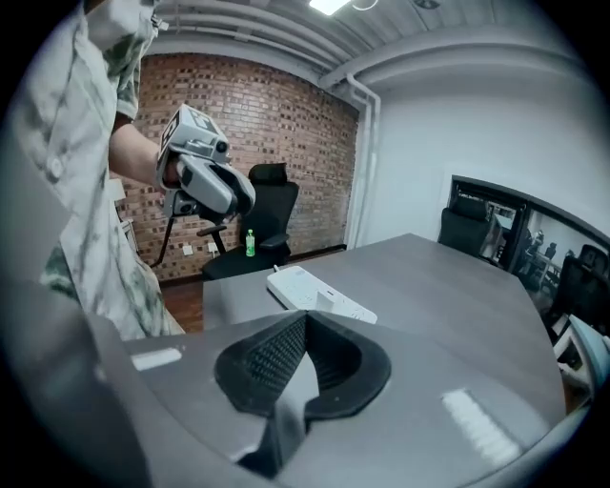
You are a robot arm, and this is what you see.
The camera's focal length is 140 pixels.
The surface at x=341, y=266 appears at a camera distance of 0.412 m.
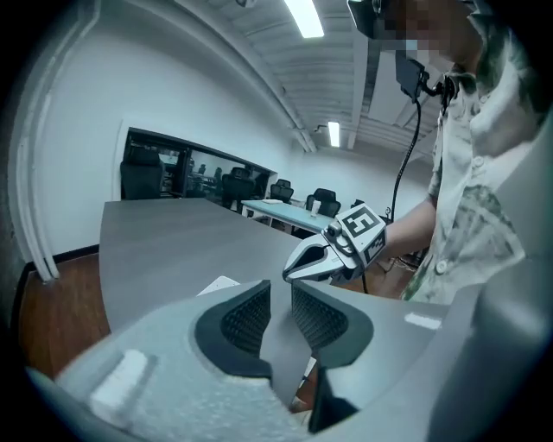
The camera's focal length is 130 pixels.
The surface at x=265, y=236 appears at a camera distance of 0.667 m.
